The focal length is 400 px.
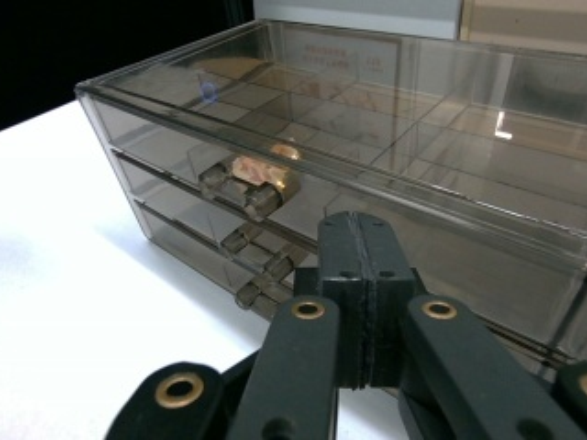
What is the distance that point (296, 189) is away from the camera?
13.3 cm

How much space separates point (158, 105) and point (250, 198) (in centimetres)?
7.0

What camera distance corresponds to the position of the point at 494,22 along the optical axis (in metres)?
1.163

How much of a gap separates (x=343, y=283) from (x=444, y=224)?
3.8 cm

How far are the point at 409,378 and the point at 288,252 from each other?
91 millimetres

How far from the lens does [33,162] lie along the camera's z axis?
37.8 cm

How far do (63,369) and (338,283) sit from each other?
0.184 m

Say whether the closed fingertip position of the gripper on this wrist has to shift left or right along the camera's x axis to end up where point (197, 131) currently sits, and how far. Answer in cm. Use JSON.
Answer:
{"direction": "left", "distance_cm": 5.2}

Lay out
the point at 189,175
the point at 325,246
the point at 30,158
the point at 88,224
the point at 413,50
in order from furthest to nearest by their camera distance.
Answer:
the point at 30,158 → the point at 88,224 → the point at 413,50 → the point at 189,175 → the point at 325,246

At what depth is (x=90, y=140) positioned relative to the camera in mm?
399

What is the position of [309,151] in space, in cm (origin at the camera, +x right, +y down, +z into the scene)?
(0.5, -2.2, 12.9)

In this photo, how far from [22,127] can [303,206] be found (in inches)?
17.14

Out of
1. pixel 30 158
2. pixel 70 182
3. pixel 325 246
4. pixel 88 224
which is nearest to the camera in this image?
pixel 325 246

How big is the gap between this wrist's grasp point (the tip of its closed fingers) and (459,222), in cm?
3.0

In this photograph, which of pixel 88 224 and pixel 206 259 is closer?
pixel 206 259

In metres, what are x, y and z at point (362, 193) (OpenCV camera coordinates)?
(0.018, -0.007, 0.102)

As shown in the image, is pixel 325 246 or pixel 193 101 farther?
pixel 193 101

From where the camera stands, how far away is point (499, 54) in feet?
0.595

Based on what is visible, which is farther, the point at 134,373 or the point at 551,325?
the point at 134,373

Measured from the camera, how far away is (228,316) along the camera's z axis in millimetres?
212

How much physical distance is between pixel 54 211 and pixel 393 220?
293mm

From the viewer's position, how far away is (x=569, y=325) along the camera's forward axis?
0.296ft

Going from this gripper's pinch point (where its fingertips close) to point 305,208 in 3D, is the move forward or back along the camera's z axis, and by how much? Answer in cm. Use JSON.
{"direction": "forward", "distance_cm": 2.4}

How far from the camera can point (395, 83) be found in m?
0.222

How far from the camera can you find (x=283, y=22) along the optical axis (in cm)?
25.8

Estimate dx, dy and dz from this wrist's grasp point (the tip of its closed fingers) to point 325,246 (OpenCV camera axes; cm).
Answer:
(-0.8, 0.0, -2.2)

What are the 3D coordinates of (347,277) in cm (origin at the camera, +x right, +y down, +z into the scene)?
(1.1, 1.1, 7.8)
